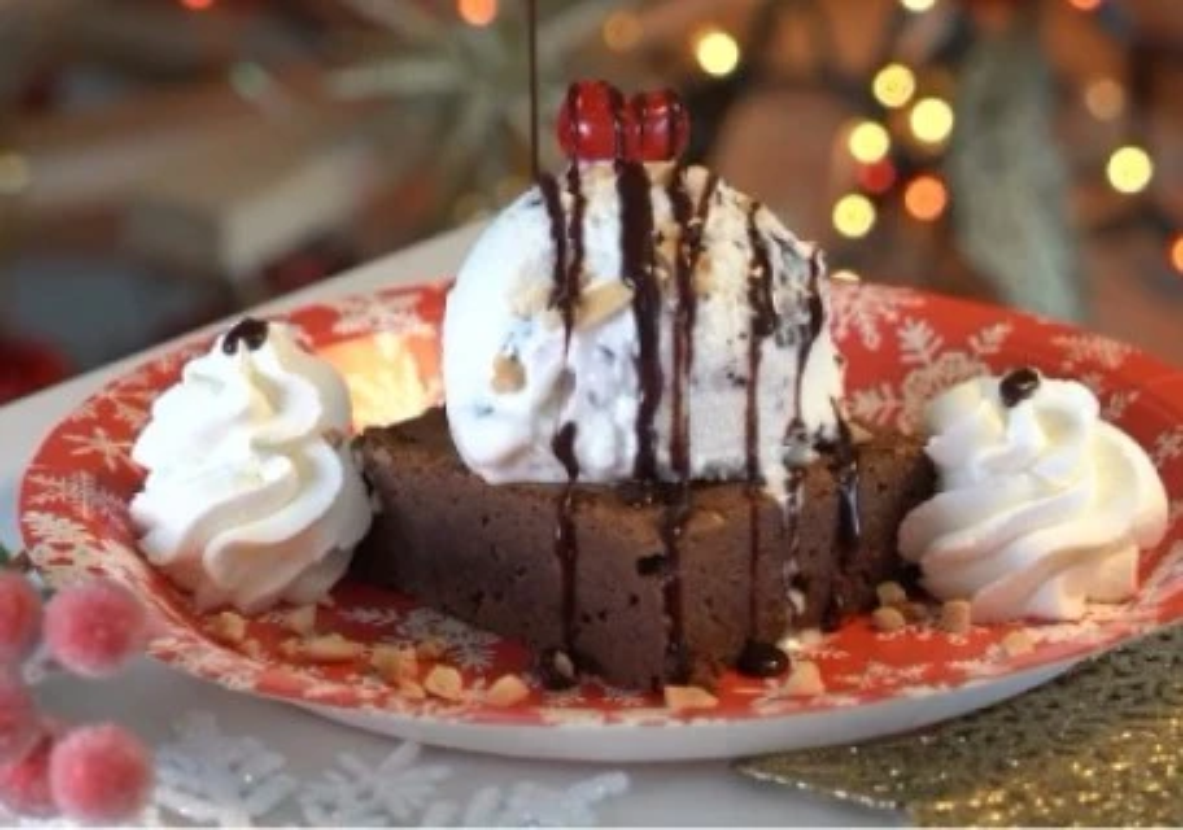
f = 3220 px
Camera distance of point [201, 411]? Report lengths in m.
about 0.569 m
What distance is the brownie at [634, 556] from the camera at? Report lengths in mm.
about 532 mm
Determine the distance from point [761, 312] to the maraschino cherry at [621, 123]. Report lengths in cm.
about 4.1 cm
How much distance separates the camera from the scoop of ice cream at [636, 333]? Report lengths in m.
about 0.541 m
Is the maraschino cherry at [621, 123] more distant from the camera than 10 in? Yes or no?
yes
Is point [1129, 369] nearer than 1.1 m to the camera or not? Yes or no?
yes
